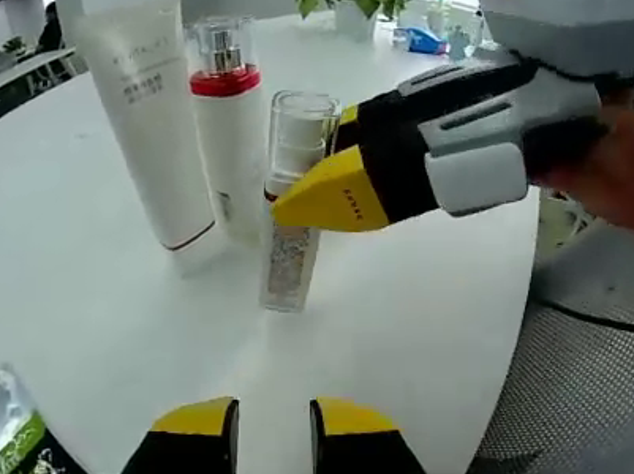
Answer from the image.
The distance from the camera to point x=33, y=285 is 211mm.
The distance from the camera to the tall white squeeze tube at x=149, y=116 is 149mm.
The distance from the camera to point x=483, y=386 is 180mm.
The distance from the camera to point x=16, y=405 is 135mm.
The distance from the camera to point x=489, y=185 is 91mm.
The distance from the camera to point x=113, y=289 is 217mm.
